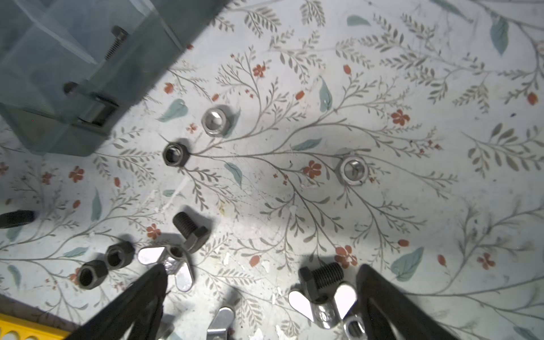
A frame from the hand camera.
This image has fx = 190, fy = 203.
closer to TCP (the black hex nut at (x=119, y=253)/the round silver nut at (x=216, y=123)) = round silver nut
